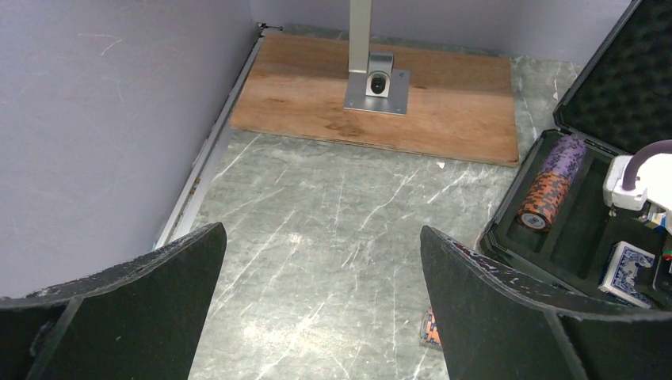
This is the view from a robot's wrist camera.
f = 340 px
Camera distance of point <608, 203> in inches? 11.4 inches.
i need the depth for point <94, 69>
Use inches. Depth: 13.6 inches.
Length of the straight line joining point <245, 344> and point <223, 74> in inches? Around 17.5 inches, point to point.
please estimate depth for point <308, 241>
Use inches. Approximately 17.8 inches.
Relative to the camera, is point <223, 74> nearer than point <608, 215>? No.
